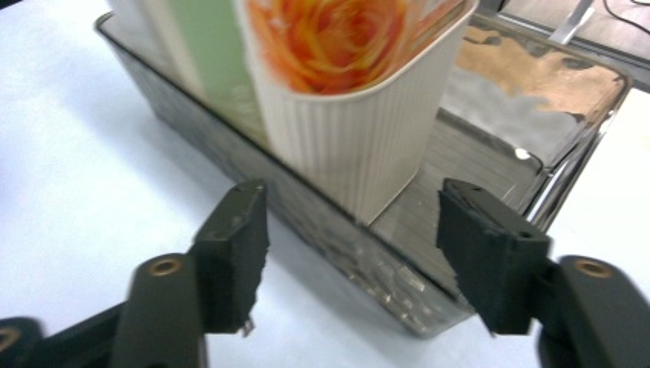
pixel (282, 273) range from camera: 19.2 cm
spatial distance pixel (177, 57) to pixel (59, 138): 17.6 cm
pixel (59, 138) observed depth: 25.5 cm
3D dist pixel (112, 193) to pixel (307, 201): 15.9 cm
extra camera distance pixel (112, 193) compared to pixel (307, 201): 8.1 cm
